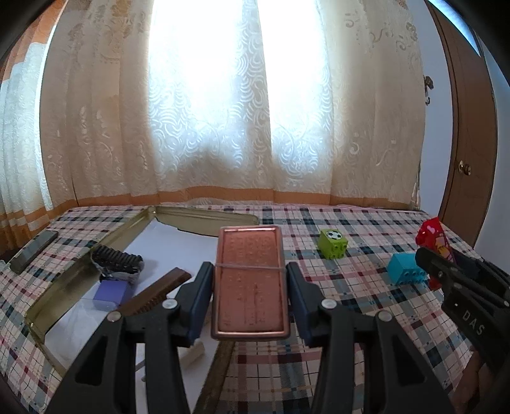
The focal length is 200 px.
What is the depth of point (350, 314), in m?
0.067
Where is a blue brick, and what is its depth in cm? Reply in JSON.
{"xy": [404, 269], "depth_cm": 19.4}
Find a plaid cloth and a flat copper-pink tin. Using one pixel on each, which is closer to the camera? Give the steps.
Plaid cloth: pixel (350, 302), depth: about 19.5 cm
Flat copper-pink tin: pixel (250, 283), depth: about 10.4 cm
Comparison: 10.4 < 19.5
Closer: flat copper-pink tin
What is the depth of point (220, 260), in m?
0.114
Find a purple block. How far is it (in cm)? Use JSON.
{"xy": [111, 291], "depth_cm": 16.3}
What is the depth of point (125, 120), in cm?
33.5
